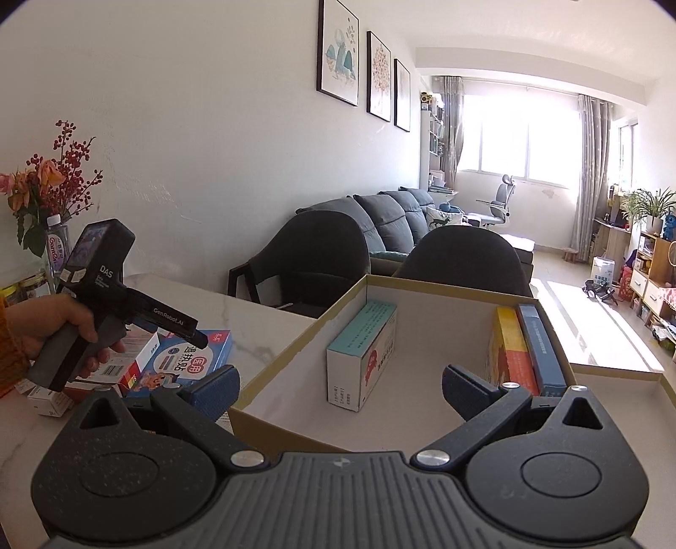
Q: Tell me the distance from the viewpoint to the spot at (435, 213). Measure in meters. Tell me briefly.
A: Looks like 2.893 metres.
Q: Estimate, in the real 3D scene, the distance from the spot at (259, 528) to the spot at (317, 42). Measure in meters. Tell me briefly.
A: Looks like 1.853 metres.
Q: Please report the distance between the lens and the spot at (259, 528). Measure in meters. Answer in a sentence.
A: It's 0.039 metres away.
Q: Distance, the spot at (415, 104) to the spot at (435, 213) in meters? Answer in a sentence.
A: My estimate is 1.376 metres.
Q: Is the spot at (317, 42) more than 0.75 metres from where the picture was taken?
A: yep
